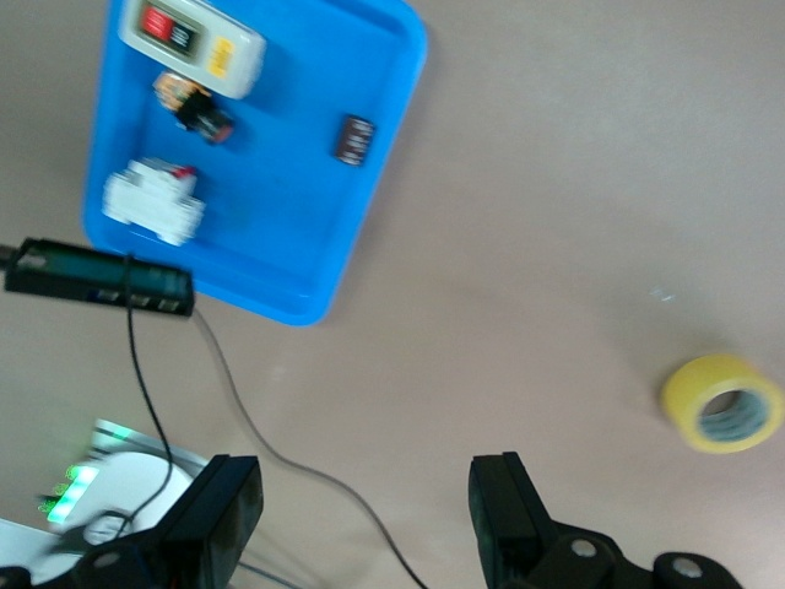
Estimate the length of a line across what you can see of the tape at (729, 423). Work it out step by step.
Physical size: about 11.7 cm
Edge pixels: (694, 361), (754, 444)
Size in pixels = sqrt((754 - 694)^2 + (444 - 361)^2) = 102 px
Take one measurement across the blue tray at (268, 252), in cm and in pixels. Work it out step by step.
Physical size: about 27.3 cm
Edge pixels: (95, 129), (382, 167)
Size in pixels = sqrt((382 - 95)^2 + (167 - 129)^2) = 290 px
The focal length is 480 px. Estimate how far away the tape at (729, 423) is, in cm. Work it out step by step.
Distance from the camera = focal length * physical size / size in pixels = 480 * 11.7 / 102 = 55.1 cm
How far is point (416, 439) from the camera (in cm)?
63.1
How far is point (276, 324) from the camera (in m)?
0.563
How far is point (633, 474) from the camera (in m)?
0.643
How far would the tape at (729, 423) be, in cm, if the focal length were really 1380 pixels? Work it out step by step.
Distance from the camera = focal length * physical size / size in pixels = 1380 * 11.7 / 102 = 158.3 cm
